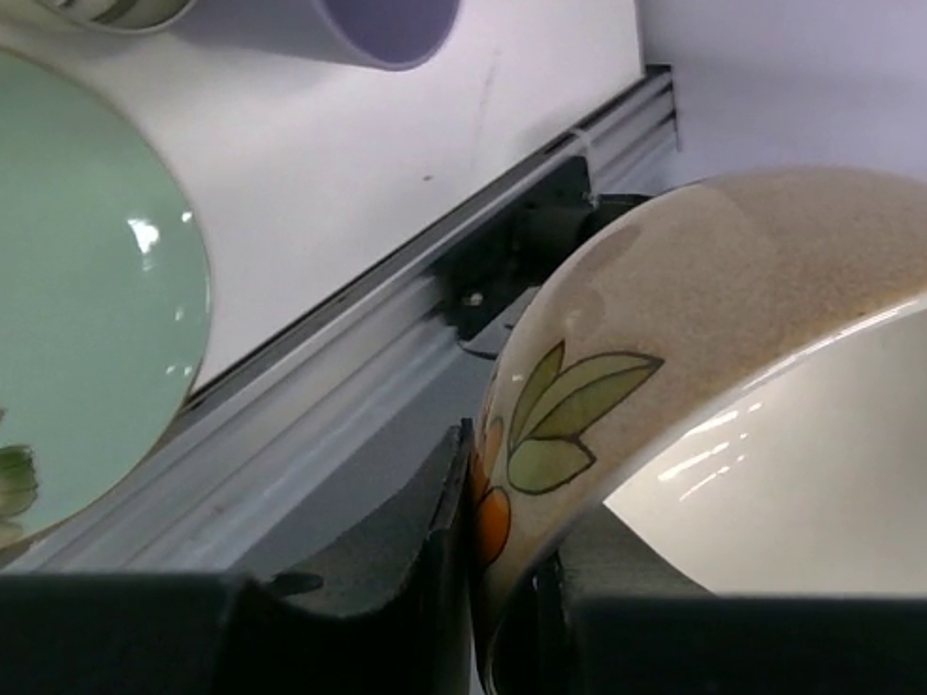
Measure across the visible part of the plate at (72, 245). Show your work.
Physical size ≈ 18.3 cm
Opposite edges: (74, 83), (74, 513)
Apparent size = 513 - 83 = 430 px
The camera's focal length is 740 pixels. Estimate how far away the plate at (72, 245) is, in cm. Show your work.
Distance = focal length * physical size / apparent size = 740 * 18.3 / 430 = 31.5 cm
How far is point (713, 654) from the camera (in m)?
0.031
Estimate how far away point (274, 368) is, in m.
0.422
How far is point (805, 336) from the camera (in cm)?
7.6
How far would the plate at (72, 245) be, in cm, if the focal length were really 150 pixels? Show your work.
Distance = focal length * physical size / apparent size = 150 * 18.3 / 430 = 6.4 cm
